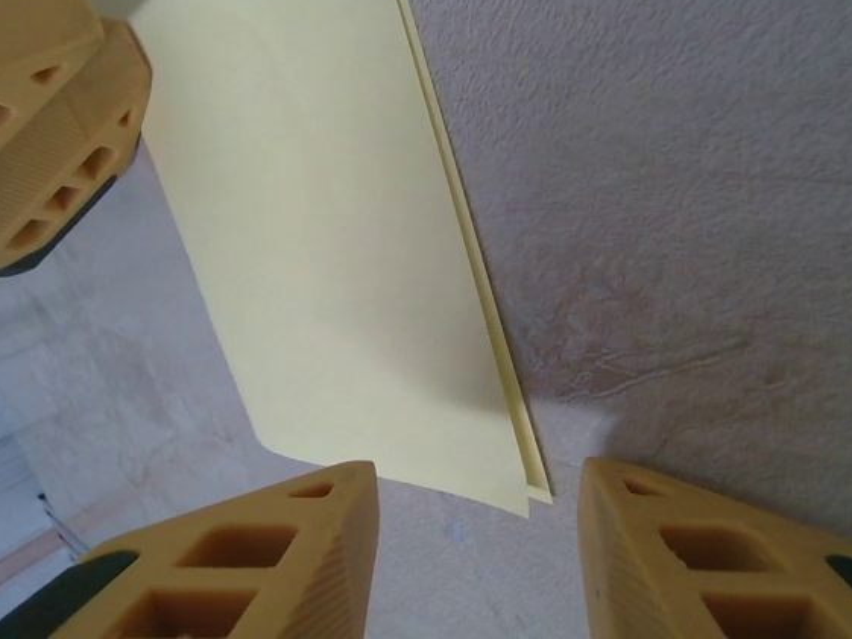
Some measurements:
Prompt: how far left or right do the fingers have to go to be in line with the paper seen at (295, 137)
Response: left: 3.5 cm

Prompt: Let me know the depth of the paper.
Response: roughly 11.1 cm

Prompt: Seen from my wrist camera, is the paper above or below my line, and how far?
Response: up: 4.5 cm

